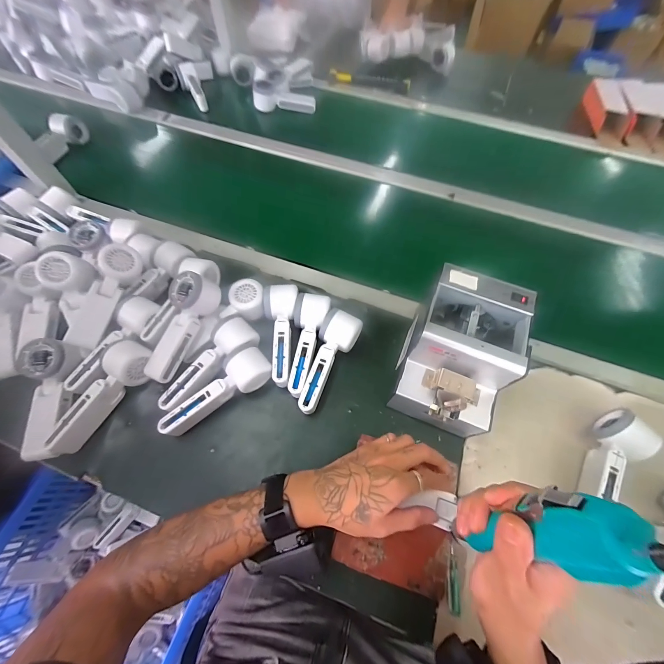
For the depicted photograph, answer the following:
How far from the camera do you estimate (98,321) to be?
445mm

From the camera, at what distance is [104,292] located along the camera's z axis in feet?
1.473

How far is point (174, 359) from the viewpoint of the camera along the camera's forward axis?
433mm

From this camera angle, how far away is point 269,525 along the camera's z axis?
312 millimetres

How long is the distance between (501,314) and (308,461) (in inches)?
13.13

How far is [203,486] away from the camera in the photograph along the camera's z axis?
1.390 feet

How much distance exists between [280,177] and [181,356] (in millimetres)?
947

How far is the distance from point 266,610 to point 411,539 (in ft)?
0.906

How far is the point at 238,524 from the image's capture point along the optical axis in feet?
1.034

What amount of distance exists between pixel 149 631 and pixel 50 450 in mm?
635

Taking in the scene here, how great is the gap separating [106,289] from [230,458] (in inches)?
12.40

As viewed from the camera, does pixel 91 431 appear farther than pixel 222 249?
No

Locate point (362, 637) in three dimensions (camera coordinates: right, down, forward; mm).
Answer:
(45, 448, 437)

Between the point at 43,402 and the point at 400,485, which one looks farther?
the point at 43,402

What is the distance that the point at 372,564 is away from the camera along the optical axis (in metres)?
0.334

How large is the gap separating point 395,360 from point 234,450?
0.280 m

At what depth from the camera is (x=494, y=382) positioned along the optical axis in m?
0.390

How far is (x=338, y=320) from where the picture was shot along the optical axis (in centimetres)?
45.9

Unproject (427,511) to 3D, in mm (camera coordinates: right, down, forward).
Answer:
(104, 197, 326)

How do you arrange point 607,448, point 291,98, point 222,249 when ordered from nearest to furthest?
point 607,448, point 222,249, point 291,98

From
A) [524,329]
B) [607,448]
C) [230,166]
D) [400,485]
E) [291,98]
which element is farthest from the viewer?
[230,166]

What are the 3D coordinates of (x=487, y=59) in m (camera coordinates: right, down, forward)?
(1.016, -1.778, 1.950)

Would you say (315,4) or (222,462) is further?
(315,4)
